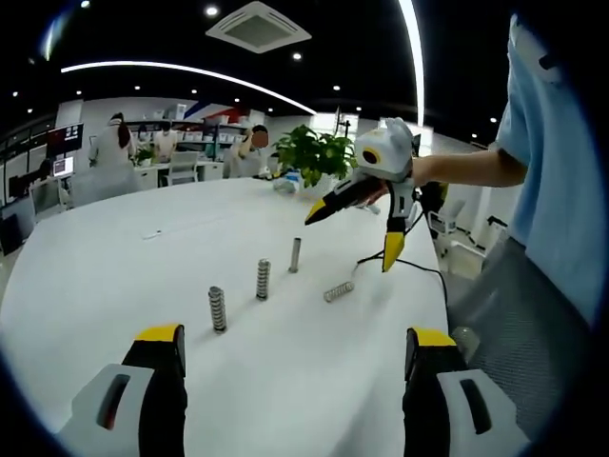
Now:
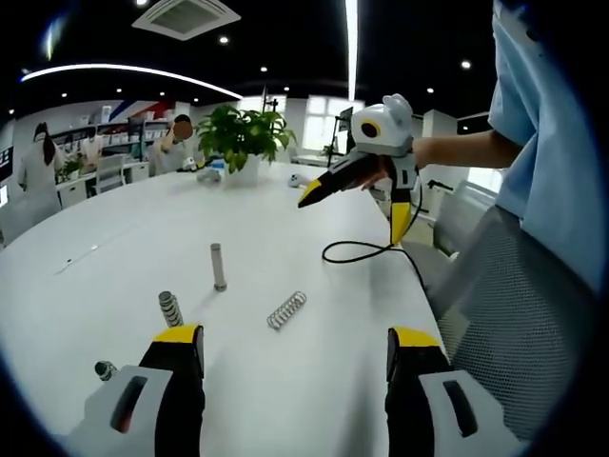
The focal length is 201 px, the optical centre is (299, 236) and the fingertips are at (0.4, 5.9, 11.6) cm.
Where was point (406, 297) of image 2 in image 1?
[429, 311]
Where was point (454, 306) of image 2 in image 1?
[468, 323]
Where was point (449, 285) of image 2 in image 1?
[466, 304]
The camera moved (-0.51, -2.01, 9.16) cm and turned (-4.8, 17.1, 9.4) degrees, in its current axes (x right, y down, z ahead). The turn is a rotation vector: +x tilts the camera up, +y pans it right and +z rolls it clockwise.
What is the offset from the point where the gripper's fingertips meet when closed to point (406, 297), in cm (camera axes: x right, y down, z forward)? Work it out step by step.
Match in image 1: (429, 311)
Lens distortion: too large to triangulate
Depth by eye ≈ 23.8 cm
Right of the camera ≈ 14.7 cm
Down from the camera ≈ 8.3 cm
From the fingertips = (right, down, depth) - fingertips = (14.7, 8.3, 23.8) - (0.4, 5.9, 11.6) = (14.3, 2.4, 12.2) cm
Would the fingertips close on that exact spot? no
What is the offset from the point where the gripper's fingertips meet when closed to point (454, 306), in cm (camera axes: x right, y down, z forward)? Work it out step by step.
Match in image 1: (468, 323)
Lens distortion: too large to triangulate
Depth by eye ≈ 19.8 cm
Right of the camera ≈ 20.8 cm
Down from the camera ≈ 9.2 cm
From the fingertips = (right, down, depth) - fingertips = (20.8, 9.2, 19.8) - (0.4, 5.9, 11.6) = (20.4, 3.3, 8.2) cm
Would the fingertips close on that exact spot? no
